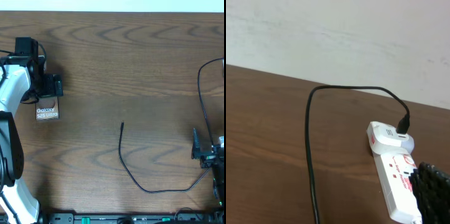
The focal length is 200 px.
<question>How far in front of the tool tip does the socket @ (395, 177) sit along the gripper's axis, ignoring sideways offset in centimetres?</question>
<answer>16.3</answer>
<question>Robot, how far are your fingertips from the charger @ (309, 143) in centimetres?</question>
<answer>27.1</answer>
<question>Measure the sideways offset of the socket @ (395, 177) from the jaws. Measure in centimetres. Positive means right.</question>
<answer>+12.9</answer>
